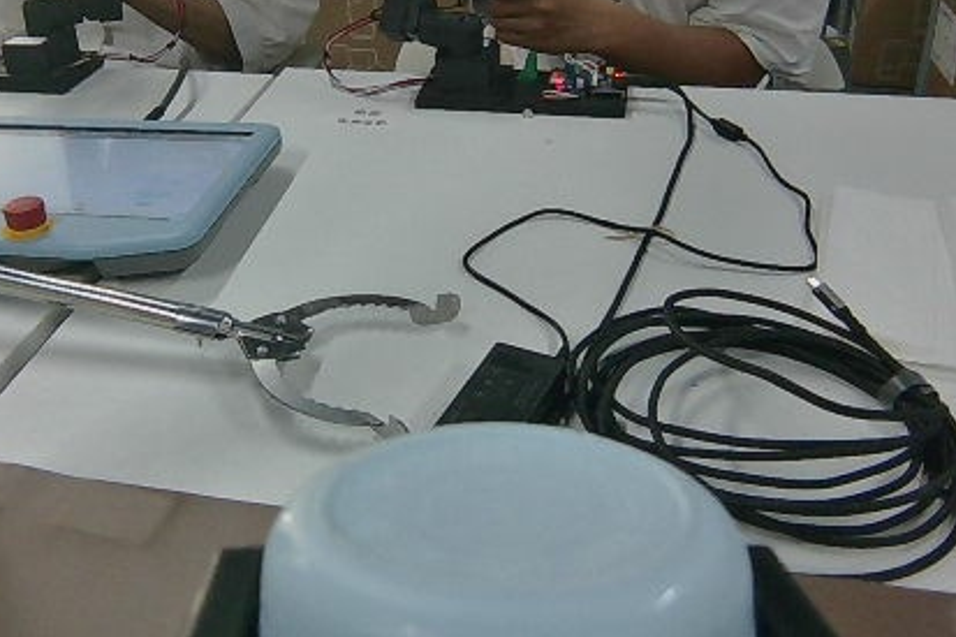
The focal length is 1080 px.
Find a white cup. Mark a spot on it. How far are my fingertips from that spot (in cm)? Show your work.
Where the fingertips would meet: at (491, 598), depth ≈ 16.0 cm
White cup: at (491, 594), depth ≈ 11.1 cm
Ahead = object depth − fingertip depth = 11.1 − 16.0 = -4.9 cm
Right of the fingertips ≈ -0.4 cm
Down from the fingertips ≈ -1.8 cm
Total distance = √(ahead² + right² + down²) = √((-4.9)² + (-0.4)² + (-1.8)²) = 5.2 cm
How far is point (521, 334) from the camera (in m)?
0.70
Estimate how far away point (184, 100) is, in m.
1.07
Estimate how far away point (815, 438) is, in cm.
59.3
